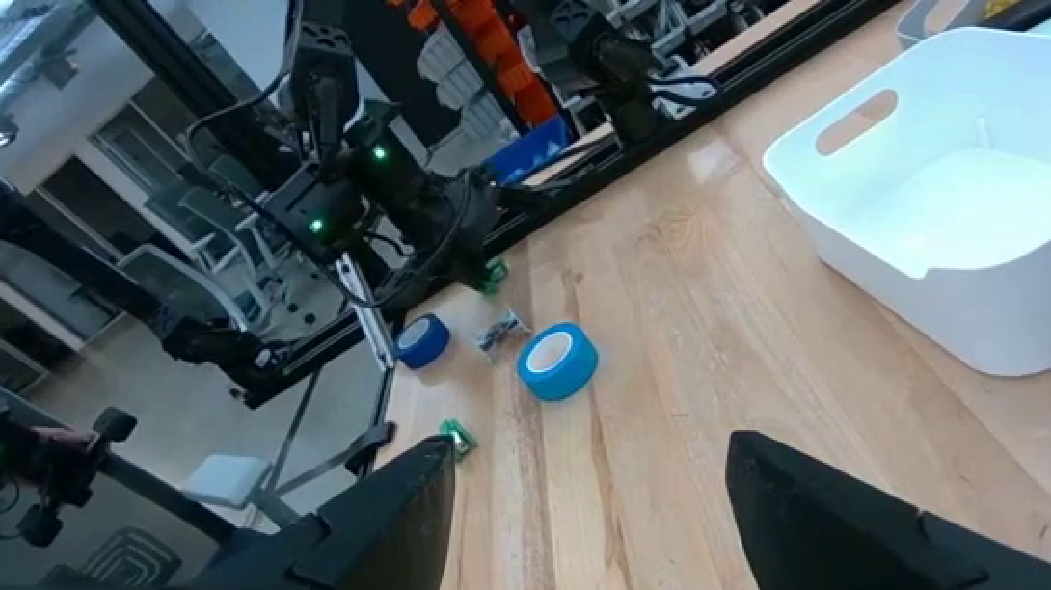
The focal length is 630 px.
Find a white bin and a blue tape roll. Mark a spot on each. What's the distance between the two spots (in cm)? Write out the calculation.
White bin: at (965, 205), depth ~ 37.8 cm
Blue tape roll: at (558, 359), depth ~ 47.8 cm
Gap in the image plane ~ 26.3 cm
Depth gap = 47.8 - 37.8 = 10.0 cm
Straight-line distance = sqrt(gap in the image plane**2 + depth gap**2) = sqrt(26.3**2 + 10.0**2) = 28.1 cm
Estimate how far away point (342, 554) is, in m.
0.064
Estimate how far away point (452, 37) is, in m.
2.553
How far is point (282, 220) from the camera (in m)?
0.535
